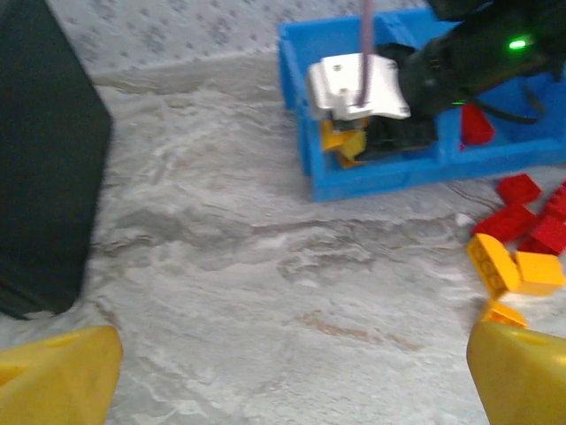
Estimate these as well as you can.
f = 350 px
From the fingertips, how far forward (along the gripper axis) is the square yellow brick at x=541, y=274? 8 inches or so.
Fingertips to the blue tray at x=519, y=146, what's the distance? approx 16 inches
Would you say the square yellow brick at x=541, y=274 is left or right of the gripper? That's right.
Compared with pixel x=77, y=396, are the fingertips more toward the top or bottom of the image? The fingertips are nearer the top of the image than pixel x=77, y=396.
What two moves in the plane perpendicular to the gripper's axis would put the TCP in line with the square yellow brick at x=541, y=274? The gripper should go 10 inches to the right and 5 inches down.
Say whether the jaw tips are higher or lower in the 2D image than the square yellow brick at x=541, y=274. The jaw tips are lower in the 2D image.
